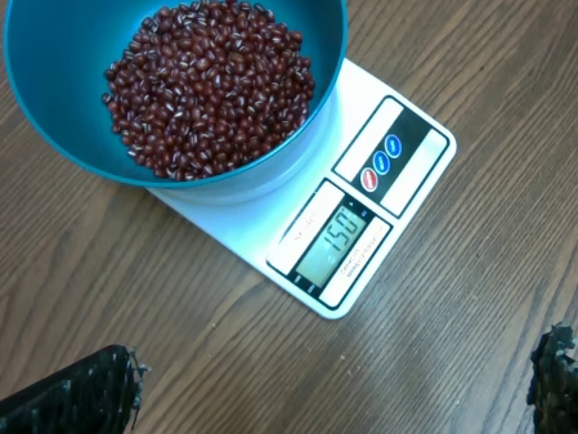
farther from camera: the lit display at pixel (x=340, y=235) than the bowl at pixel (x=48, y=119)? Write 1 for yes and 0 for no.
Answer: 1
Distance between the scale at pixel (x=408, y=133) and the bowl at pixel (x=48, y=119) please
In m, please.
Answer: The distance is about 0.206 m.
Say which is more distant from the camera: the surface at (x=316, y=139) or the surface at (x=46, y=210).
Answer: The surface at (x=46, y=210).
